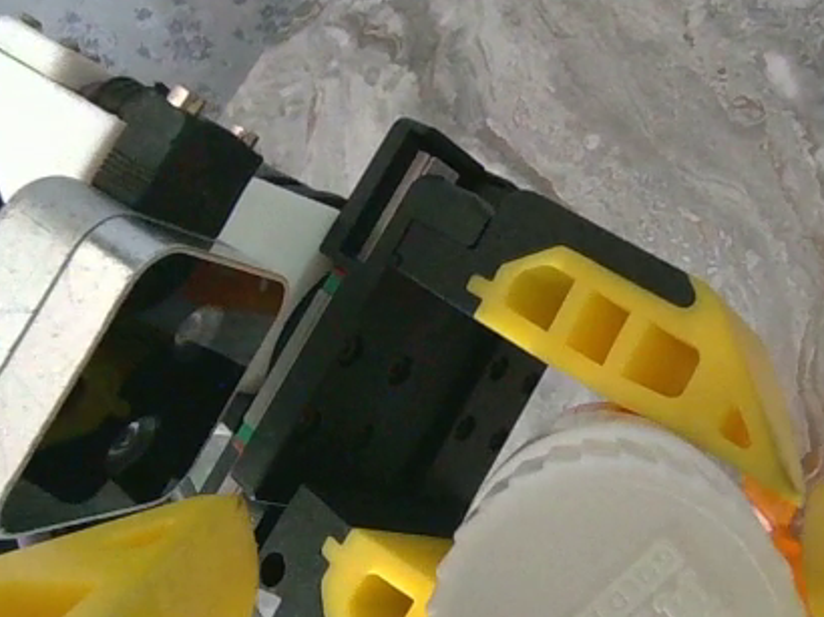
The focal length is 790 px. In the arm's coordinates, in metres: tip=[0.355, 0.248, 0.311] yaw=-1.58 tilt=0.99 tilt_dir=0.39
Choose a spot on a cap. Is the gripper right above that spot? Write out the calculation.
Cap: pixel (618, 601)
Going straight down, the gripper lands at: (528, 525)
Offset right in the image ≈ 0.013 m
Offset up in the image ≈ -0.009 m
Image right, in the arm's axes = (cos(yaw), sin(yaw)) = (cos(-1.58), sin(-1.58)) = (-0.009, -1.000)
Image up, in the arm's axes = (-sin(yaw), cos(yaw)) = (1.000, -0.009)
Move = offset right * image right + offset up * image up = 0.013 * (-0.009, -1.000) + (-0.009) * (1.000, -0.009) = (-0.009, -0.013) m
Goal = tip + move = (0.355, 0.248) + (-0.009, -0.013) = (0.346, 0.235) m
Distance to move = sqrt((-0.009)^2 + (-0.013)^2) = 0.016 m
Lined up (within 0.02 m)? 0.016 < 0.02, so yes
